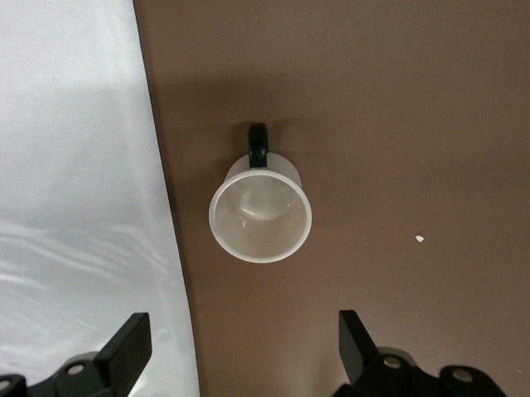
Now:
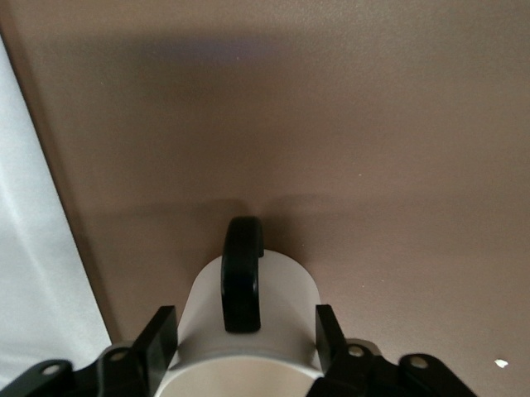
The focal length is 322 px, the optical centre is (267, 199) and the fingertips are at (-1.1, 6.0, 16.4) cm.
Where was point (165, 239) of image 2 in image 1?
[211, 150]
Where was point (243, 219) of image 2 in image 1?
[258, 124]
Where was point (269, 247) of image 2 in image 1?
[272, 151]
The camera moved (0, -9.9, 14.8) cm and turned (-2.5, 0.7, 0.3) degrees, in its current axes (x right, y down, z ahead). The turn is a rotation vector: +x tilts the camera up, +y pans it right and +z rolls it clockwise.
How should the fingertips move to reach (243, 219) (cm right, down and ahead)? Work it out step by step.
Same point in image 1: (258, 124)
Lens distortion: small
With the camera's turn undone = (258, 124) rotated by (2.5, -0.7, -0.3) degrees = (254, 109)
Parallax in y = 109 - 219 = -110 px
Pixels from centre = 109 - 199 = -90 px
Depth = (focal length * move down - pixels from centre * move ahead) / parallax = (322 * (-9.9) - (-90) * 14.8) / (-110) = (-3187.8 - (-1332)) / (-110) = -1855.8 / (-110) = 16.9 cm
Right of the camera = (x - centre x) * depth / focal length = (243 - 267) * 16.9 / 322 = -1.3 cm
Down from the camera = (y - centre y) * depth / focal length = (219 - 199) * 16.9 / 322 = 1.0 cm
From the fingertips = (right, down, depth) - fingertips = (-1.3, 1.0, 16.9) - (-1.1, 6.0, 16.4) = (-0.2, -5.0, 0.5) cm
Would the fingertips close on that exact spot? no
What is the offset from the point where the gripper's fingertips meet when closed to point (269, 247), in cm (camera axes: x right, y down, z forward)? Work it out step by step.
Same point in image 1: (272, 151)
Lens distortion: small
With the camera's turn undone = (272, 151) rotated by (2.5, -0.7, -0.3) degrees = (268, 137)
Parallax in y = 137 - 247 = -110 px
Pixels from centre = 137 - 199 = -62 px
Depth = (focal length * move down - pixels from centre * move ahead) / parallax = (322 * (-9.9) - (-62) * 14.8) / (-110) = (-3187.8 - (-917.6)) / (-110) = -2270.2 / (-110) = 20.6 cm
Right of the camera = (x - centre x) * depth / focal length = (269 - 267) * 20.6 / 322 = 0.1 cm
Down from the camera = (y - centre y) * depth / focal length = (247 - 199) * 20.6 / 322 = 3.1 cm
From the fingertips = (right, down, depth) - fingertips = (0.1, 3.1, 20.6) - (-1.1, 6.0, 16.4) = (1.2, -2.9, 4.2) cm
Would the fingertips close on that exact spot? no
